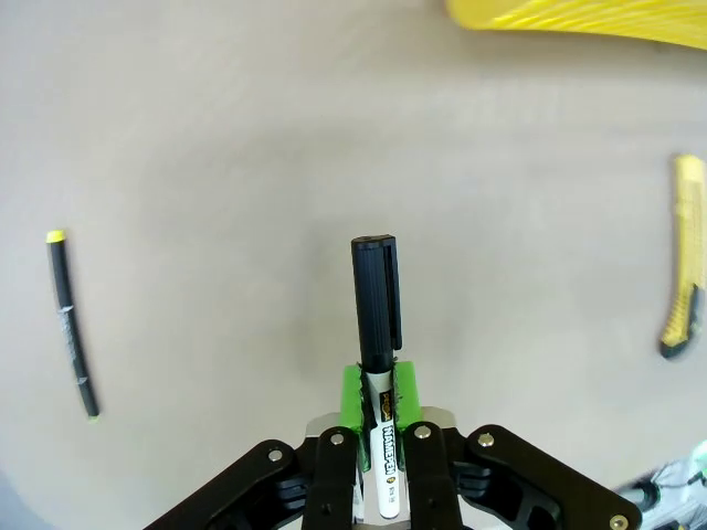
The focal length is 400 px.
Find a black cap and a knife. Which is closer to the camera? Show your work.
Black cap: at (372, 296), depth ≈ 13.1 cm
Knife: at (679, 316), depth ≈ 20.7 cm
Comparison: 13.1 < 20.7
Closer to the camera: black cap
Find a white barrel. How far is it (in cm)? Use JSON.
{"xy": [383, 469], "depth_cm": 14.6}
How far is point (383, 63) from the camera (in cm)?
17.3
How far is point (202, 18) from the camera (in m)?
0.165
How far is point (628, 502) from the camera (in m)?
0.063
